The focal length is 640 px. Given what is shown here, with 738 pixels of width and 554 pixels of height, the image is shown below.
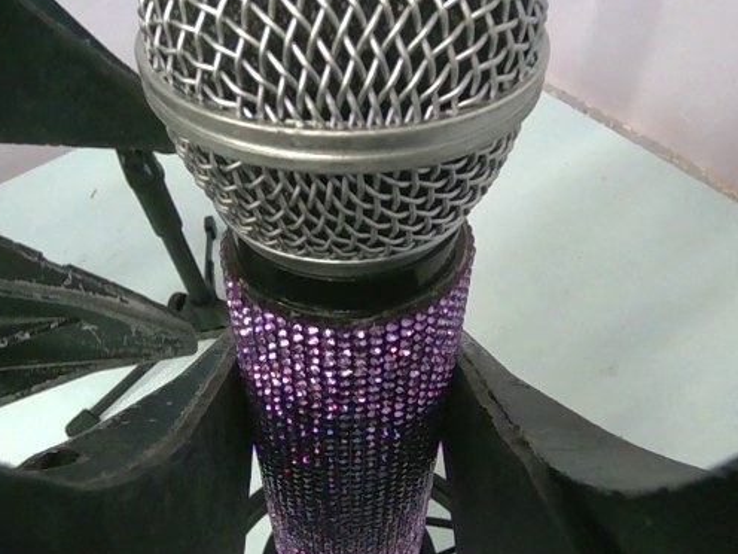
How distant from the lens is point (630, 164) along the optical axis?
1.844ft

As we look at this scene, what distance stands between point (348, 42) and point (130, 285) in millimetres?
510

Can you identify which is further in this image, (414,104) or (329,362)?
(329,362)

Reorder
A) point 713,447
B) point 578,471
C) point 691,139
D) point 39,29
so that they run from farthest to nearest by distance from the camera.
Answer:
1. point 691,139
2. point 713,447
3. point 39,29
4. point 578,471

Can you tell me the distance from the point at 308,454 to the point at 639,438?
343mm

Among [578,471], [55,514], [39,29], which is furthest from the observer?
[39,29]

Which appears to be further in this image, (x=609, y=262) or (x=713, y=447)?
(x=609, y=262)

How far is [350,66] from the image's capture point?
0.214 ft

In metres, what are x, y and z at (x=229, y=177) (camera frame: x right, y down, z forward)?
(-0.017, -0.012, 0.077)

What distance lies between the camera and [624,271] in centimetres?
48.6

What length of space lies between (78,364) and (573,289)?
38.7 centimetres

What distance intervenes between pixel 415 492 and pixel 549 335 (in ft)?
1.136

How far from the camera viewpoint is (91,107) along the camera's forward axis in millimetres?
221

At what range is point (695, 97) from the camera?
53.8 cm

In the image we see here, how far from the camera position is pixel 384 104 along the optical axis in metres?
0.068

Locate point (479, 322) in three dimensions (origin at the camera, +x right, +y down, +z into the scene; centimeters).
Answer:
(8.0, 3.3, 47.0)

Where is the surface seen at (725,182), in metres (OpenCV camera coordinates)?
(0.306, -0.081, 0.554)

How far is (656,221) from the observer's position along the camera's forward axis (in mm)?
517

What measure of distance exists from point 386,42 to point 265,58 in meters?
0.013

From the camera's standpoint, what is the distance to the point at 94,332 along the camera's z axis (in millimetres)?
165

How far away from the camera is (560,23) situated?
619 mm

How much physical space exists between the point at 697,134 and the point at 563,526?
1.889 ft

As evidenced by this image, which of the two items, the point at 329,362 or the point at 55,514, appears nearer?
the point at 55,514
